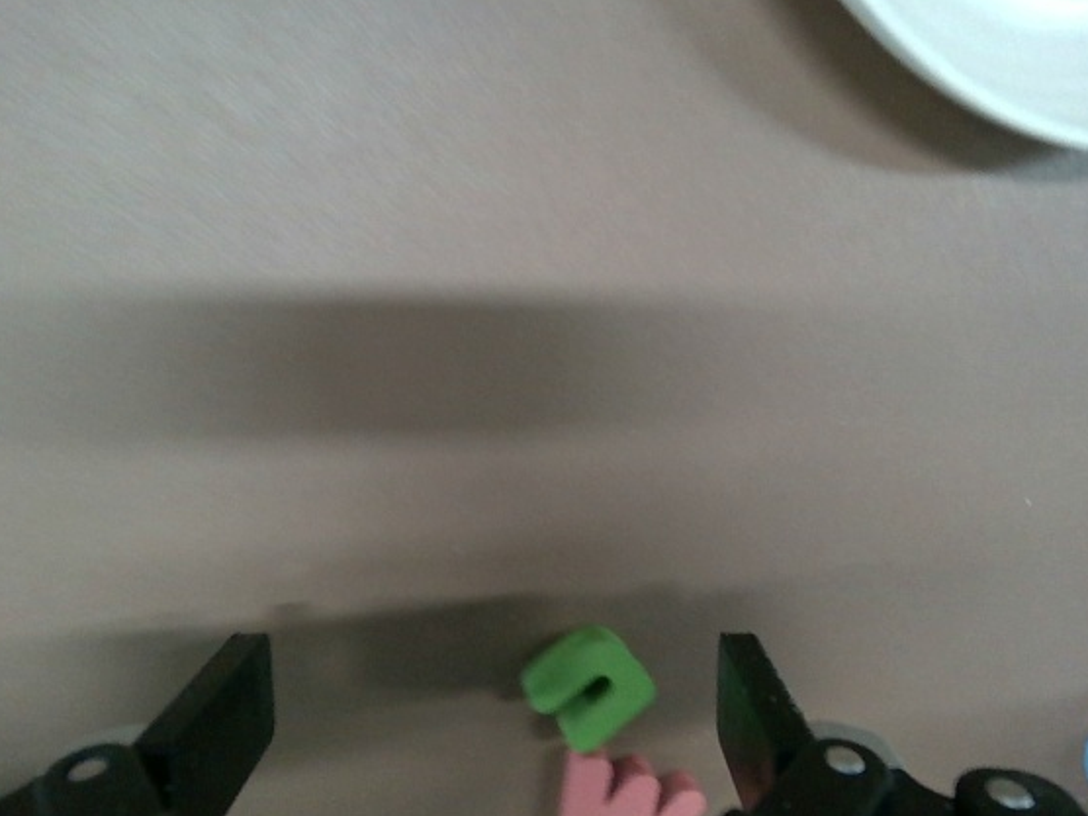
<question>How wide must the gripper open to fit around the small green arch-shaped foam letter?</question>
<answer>0.024 m</answer>
